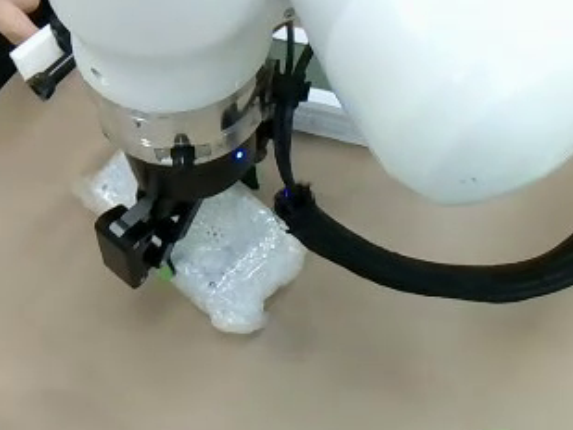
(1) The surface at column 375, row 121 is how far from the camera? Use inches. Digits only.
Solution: 8
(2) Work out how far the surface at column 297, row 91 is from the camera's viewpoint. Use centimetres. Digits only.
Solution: 31
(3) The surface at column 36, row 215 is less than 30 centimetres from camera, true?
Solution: Nope.
